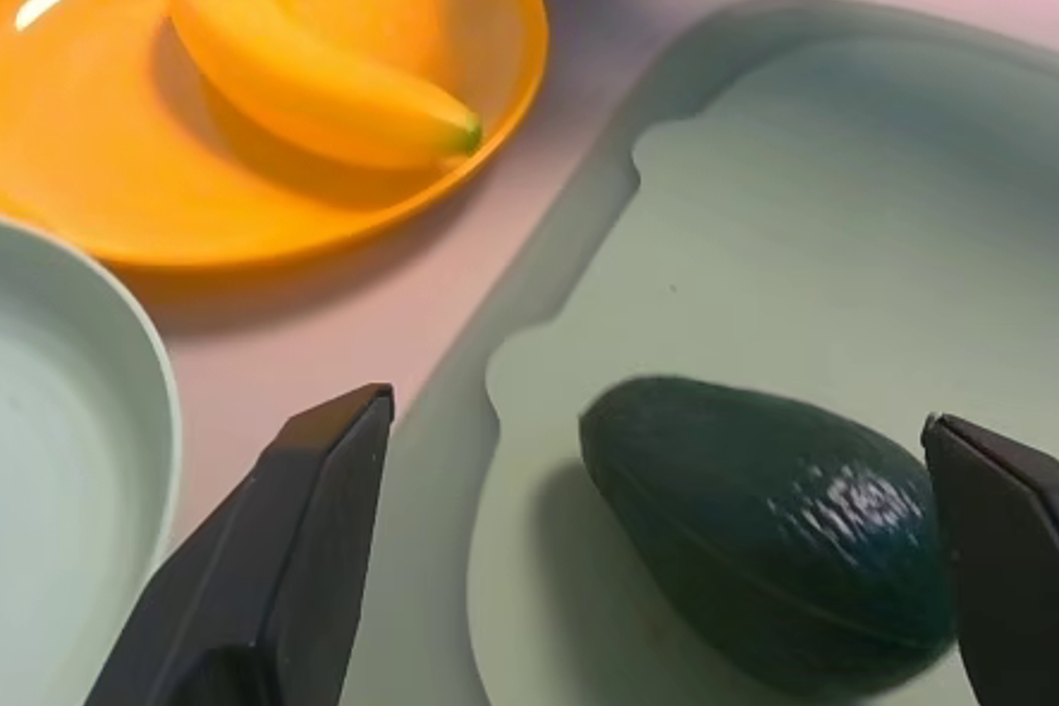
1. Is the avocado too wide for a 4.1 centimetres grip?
yes
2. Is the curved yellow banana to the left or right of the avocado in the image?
left
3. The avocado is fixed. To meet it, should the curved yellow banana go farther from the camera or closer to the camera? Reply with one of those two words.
closer
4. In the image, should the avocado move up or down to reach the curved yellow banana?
up
